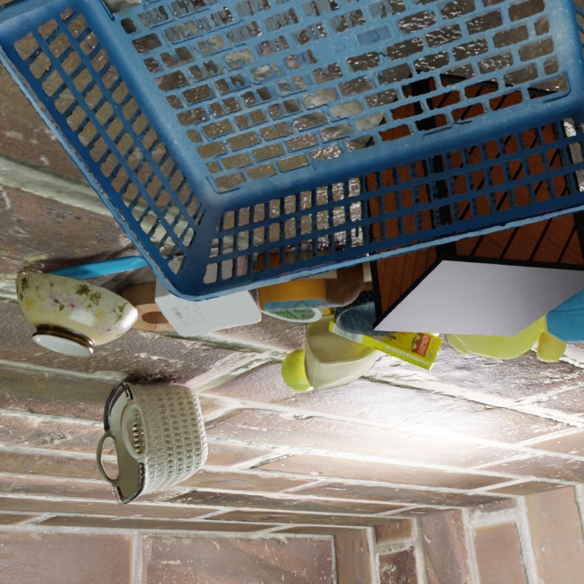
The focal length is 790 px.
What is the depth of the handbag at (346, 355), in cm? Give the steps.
Opposite edges: (304, 354), (381, 354)
Actual span across the view ≈ 11.1 cm
Span in pixels = 381 - 304 = 77 px
Distance = focal length * actual span / span in pixels = 790 * 11.1 / 77 = 113.9 cm
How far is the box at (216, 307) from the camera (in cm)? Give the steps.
Opposite edges: (156, 303), (261, 315)
Actual span across the view ≈ 12.5 cm
Span in pixels = sqrt((261 - 156)^2 + (315 - 303)^2) = 106 px
Distance = focal length * actual span / span in pixels = 790 * 12.5 / 106 = 93.2 cm
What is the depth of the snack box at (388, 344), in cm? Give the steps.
Opposite edges: (335, 316), (437, 355)
Actual span across the view ≈ 14.5 cm
Span in pixels = sqrt((437 - 335)^2 + (355 - 316)^2) = 109 px
Distance = focal length * actual span / span in pixels = 790 * 14.5 / 109 = 105.1 cm
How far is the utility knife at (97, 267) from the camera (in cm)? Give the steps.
Opposite edges: (53, 274), (144, 258)
Actual span across the view ≈ 10.4 cm
Span in pixels = sqrt((144 - 53)^2 + (274 - 258)^2) = 92 px
Distance = focal length * actual span / span in pixels = 790 * 10.4 / 92 = 89.3 cm
